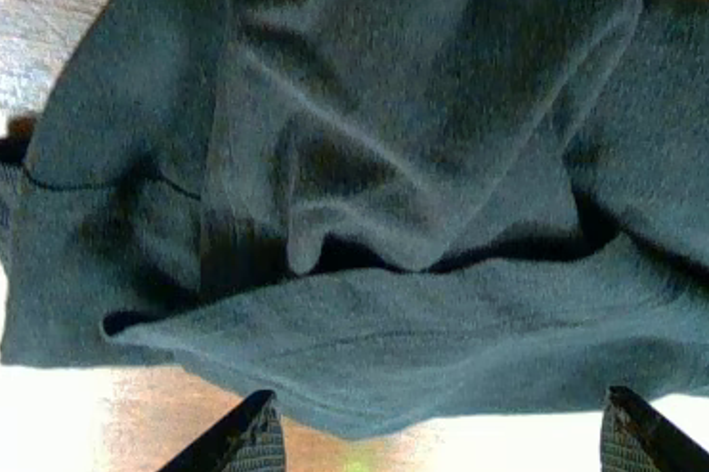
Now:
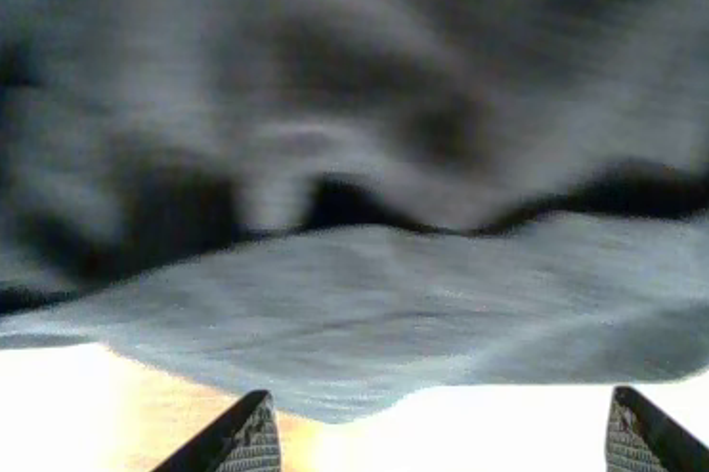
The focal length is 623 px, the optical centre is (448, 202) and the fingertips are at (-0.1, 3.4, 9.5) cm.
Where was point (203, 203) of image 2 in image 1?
[259, 260]
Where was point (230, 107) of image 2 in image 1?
[280, 194]
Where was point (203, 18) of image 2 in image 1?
[265, 137]
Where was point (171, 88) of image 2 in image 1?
[240, 182]
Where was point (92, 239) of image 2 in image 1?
[181, 286]
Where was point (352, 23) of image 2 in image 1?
[345, 143]
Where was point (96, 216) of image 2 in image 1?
[185, 269]
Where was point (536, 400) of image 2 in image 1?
[521, 435]
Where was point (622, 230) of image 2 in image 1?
[536, 269]
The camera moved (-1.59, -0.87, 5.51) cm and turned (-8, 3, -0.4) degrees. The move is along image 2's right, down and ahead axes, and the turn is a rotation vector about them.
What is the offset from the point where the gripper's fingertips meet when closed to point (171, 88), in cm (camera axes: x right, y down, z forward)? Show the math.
Same point in image 1: (240, 182)
Lens distortion: small
Corrected for the turn = (240, 182) rotated by (8, -3, 0.4) degrees = (200, 91)
Shift in x = 200 - 171 = 29 px
Pixels from centre = 200 - 448 = -248 px
Depth = (focal length · move right - pixels from centre · move ahead) / shift = (623 · (-1.59) - (-248) · 5.51) / 29 = (-990.57 - (-1366.48)) / 29 = 375.91 / 29 = 13.0 cm
Right of the camera = (x - centre x) · depth / focal length = (171 - 448) · 13.0 / 623 = -5.8 cm
Down from the camera = (y - centre y) · depth / focal length = (88 - 202) · 13.0 / 623 = -2.4 cm
Offset = (right, down, depth) - fingertips = (-5.8, -2.4, 13.0) - (-0.1, 3.4, 9.5) = (-5.7, -5.8, 3.5) cm
Between the fingers? no
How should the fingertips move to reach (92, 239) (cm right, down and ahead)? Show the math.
Same point in image 1: (181, 286)
Lens distortion: small
Corrected for the turn = (181, 286) rotated by (8, -3, 0.4) degrees = (144, 197)
Shift in x = 144 - 92 = 52 px
Pixels from centre = 144 - 448 = -304 px
Depth = (focal length · move right - pixels from centre · move ahead) / shift = (623 · (-1.59) - (-304) · 5.51) / 52 = (-990.57 - (-1675.04)) / 52 = 684.47 / 52 = 13.2 cm
Right of the camera = (x - centre x) · depth / focal length = (92 - 448) · 13.2 / 623 = -7.5 cm
Down from the camera = (y - centre y) · depth / focal length = (239 - 202) · 13.2 / 623 = 0.8 cm
Offset = (right, down, depth) - fingertips = (-7.5, 0.8, 13.2) - (-0.1, 3.4, 9.5) = (-7.4, -2.6, 3.7) cm
Between the fingers? no
